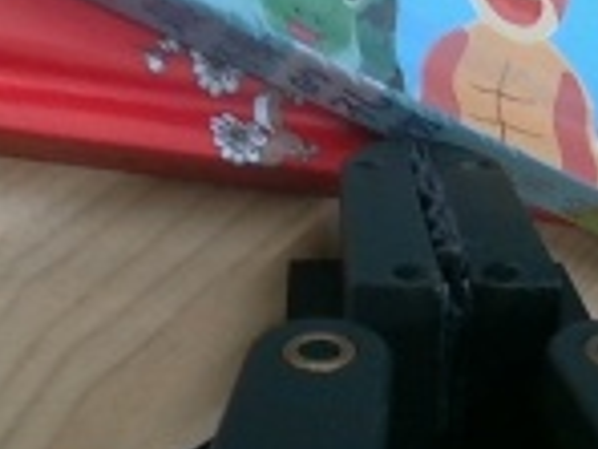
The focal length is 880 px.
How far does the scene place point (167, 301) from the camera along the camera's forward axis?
0.102m

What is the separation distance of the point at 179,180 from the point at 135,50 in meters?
0.018

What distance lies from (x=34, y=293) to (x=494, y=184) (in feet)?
0.167

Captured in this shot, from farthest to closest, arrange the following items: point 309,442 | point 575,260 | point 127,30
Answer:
point 575,260, point 127,30, point 309,442

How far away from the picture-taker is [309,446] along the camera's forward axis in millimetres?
62

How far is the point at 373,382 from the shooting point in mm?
69

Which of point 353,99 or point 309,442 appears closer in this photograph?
point 309,442

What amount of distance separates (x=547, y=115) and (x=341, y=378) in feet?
0.165

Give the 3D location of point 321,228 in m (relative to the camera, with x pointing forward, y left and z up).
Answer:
(0.111, -0.003, 0.000)

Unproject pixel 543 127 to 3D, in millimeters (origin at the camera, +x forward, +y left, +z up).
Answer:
(102, -29, 12)

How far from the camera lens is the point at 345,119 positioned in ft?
0.321

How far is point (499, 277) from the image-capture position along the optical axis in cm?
7.7

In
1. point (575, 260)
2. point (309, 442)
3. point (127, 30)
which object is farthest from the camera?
point (575, 260)

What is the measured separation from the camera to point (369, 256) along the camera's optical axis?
77 mm

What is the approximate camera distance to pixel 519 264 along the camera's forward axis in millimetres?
77

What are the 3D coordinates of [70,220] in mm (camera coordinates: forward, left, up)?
(99, 26, 1)

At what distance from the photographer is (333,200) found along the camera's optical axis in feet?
0.370

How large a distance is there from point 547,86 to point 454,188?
26 millimetres

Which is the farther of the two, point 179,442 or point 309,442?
point 179,442

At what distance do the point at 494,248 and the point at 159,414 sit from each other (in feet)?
0.143

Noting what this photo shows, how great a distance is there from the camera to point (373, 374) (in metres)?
0.070
